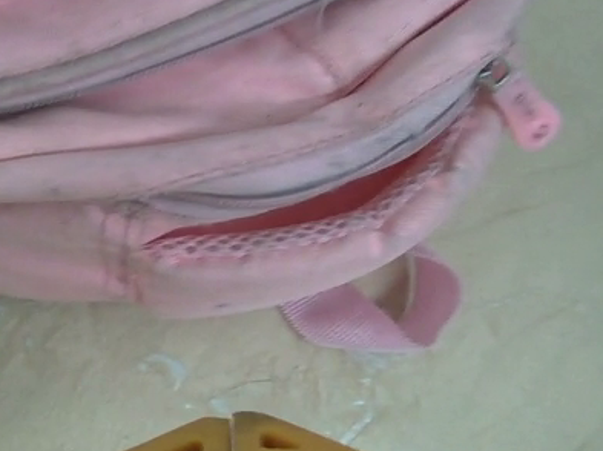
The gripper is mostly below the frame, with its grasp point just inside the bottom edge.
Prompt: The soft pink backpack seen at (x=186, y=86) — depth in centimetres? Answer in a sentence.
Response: Looking through the camera, the soft pink backpack is about 12.7 cm away.

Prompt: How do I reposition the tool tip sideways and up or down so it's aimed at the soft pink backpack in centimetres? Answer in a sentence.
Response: Getting the TCP in line with the soft pink backpack takes 1.1 cm to the left and 4.2 cm up.

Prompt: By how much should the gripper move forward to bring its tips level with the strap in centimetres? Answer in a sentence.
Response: For the fingertips to be even with the strap, the arm must advance 9.8 cm.

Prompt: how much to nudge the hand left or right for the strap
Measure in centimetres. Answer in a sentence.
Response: Measured left/right from the fingertips, the strap sits 3.4 cm to the right.

